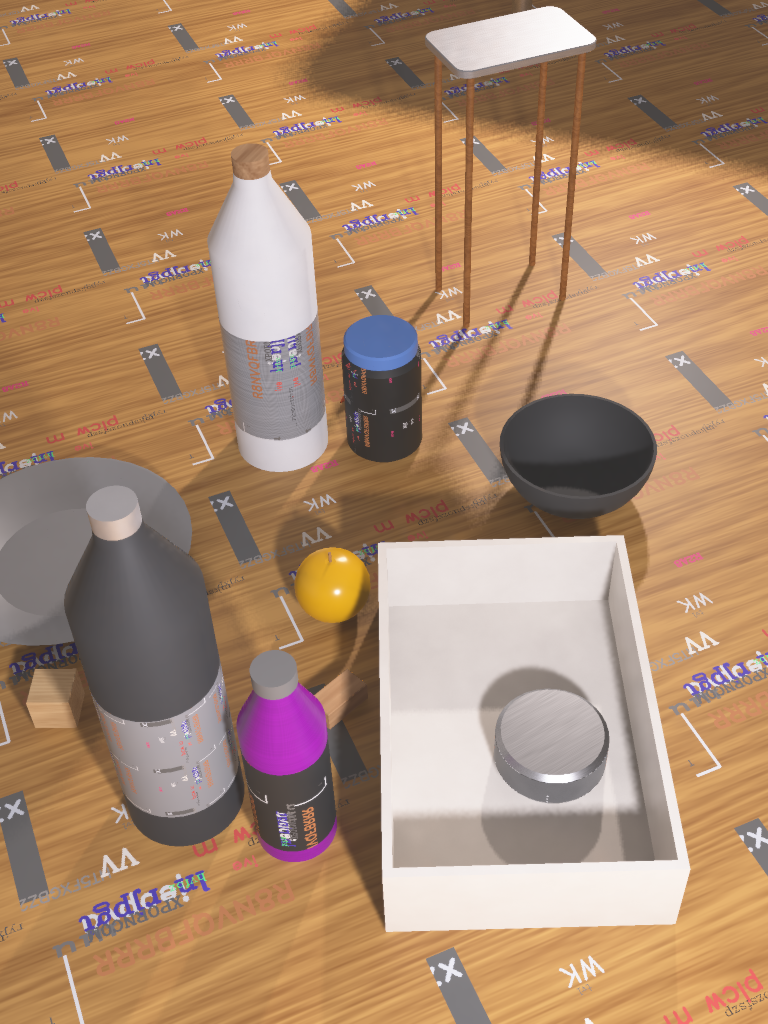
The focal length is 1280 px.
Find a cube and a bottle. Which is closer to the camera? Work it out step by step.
Cube: pixel (55, 698), depth ≈ 99.6 cm
Bottle: pixel (286, 761), depth ≈ 83.7 cm
Compare the depths: 83.7 < 99.6
Answer: bottle
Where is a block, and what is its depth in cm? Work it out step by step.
Location: (342, 697)
Edges: (329, 684), (351, 711)
Size in pixels = sqrt((351 - 329)^2 + (711 - 684)^2) = 35 px
Real size ≈ 2.8 cm
Depth = focal length * real size / size in pixels = 1280 * 2.8 / 35 = 102.4 cm
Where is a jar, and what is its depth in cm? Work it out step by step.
Location: (382, 388)
Edges: (379, 315), (384, 461)
Size in pixels = sqrt((384 - 379)^2 + (461 - 315)^2) = 146 px
Real size ≈ 13.7 cm
Depth = focal length * real size / size in pixels = 1280 * 13.7 / 146 = 120.1 cm
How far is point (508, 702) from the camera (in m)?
1.018
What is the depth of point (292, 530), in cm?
116.3
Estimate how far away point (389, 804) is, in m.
0.873
